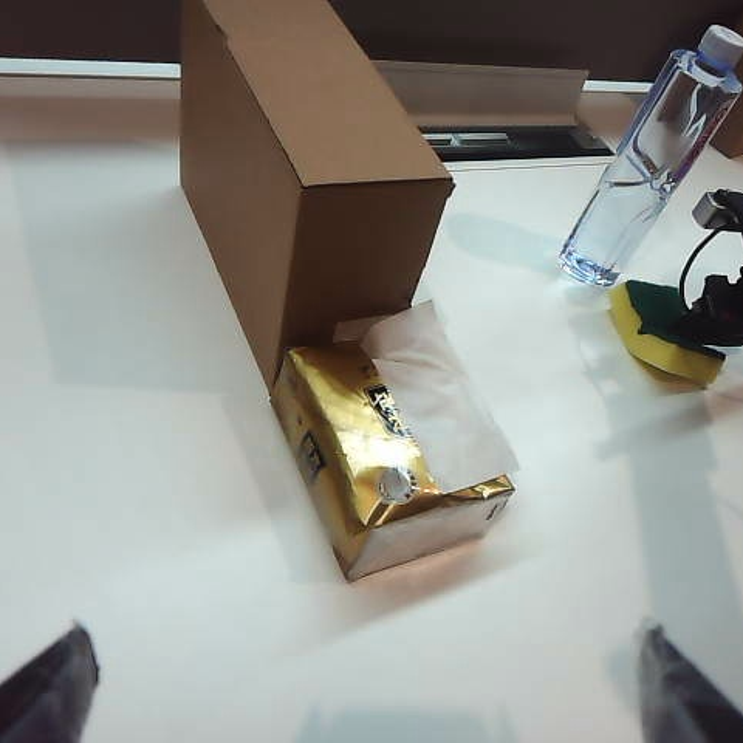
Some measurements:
The correct sideways move for the gripper to line up with the cardboard box seen at <315, 184> is to the left.
Vertical direction of the tissue pack seen at <383, 510> from the cardboard box seen at <315, 184> in the frame: down
